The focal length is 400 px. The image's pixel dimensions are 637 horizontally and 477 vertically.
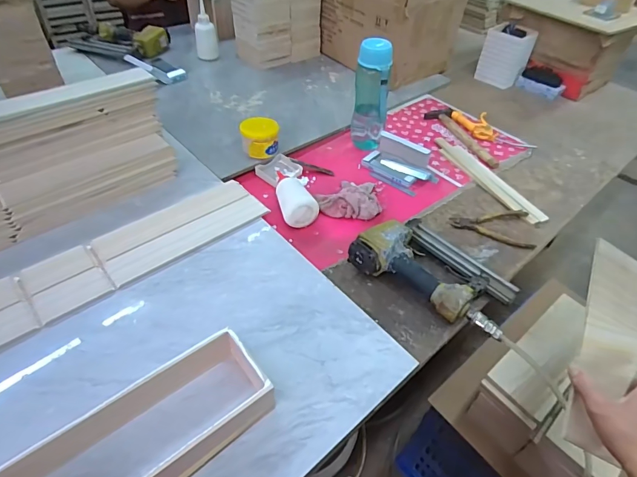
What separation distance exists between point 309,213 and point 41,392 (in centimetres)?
44.8

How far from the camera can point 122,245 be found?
67.6cm

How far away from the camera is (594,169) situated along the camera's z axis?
910 mm

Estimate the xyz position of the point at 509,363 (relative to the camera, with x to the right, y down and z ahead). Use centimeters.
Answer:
(32.7, 21.3, 68.6)

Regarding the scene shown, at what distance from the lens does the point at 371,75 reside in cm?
82.9

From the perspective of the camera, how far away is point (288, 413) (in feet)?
1.637

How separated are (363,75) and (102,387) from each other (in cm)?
71.2

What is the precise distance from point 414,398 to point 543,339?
0.495m

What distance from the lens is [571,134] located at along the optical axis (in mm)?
1020

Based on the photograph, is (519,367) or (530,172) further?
(530,172)

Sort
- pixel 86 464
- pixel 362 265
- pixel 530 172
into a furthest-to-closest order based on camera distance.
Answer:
1. pixel 530 172
2. pixel 362 265
3. pixel 86 464

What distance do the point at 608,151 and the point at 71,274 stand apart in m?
1.178

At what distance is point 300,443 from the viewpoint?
0.474m

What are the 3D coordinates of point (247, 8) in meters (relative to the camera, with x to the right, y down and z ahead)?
(-0.188, -0.614, 1.065)

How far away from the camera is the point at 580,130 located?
3.401 ft

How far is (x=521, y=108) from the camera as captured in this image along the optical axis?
1106mm

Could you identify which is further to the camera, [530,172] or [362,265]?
[530,172]

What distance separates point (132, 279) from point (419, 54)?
93.6 centimetres

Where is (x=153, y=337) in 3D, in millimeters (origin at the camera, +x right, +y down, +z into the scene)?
(-227, 136, 575)

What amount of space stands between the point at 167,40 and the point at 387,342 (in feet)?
3.689

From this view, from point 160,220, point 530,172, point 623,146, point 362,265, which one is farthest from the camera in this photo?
point 623,146

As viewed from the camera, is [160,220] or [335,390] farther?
[160,220]

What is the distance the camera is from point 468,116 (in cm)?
103.8
